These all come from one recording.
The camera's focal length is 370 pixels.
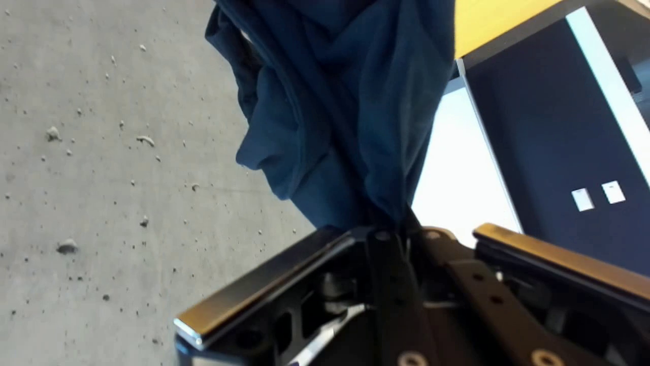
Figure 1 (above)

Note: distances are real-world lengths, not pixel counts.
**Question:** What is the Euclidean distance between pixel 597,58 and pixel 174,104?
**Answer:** approx. 3088 mm

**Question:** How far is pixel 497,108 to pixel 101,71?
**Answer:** approx. 2871 mm

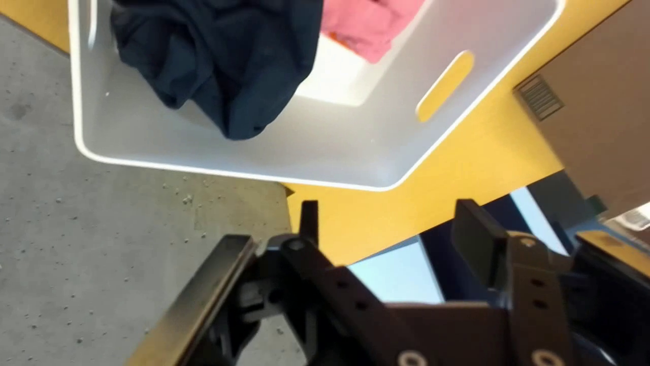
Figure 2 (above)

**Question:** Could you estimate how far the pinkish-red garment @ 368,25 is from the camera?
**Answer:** approx. 390 mm

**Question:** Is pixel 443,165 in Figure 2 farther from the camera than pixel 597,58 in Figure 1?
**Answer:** no

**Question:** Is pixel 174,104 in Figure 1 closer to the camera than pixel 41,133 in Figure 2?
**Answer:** no

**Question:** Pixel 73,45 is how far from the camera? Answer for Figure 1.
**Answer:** approx. 374 mm

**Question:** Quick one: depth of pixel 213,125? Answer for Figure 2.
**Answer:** approx. 440 mm

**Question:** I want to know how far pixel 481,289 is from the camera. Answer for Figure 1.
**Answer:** approx. 92 mm

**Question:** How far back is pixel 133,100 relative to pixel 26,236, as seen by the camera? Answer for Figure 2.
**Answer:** approx. 95 mm

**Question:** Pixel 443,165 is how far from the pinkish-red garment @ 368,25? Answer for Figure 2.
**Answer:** approx. 451 mm

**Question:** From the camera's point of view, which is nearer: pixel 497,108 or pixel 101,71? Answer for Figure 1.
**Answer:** pixel 101,71

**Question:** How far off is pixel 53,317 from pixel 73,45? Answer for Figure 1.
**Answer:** approx. 261 mm

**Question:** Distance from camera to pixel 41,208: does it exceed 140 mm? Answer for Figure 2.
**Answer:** yes

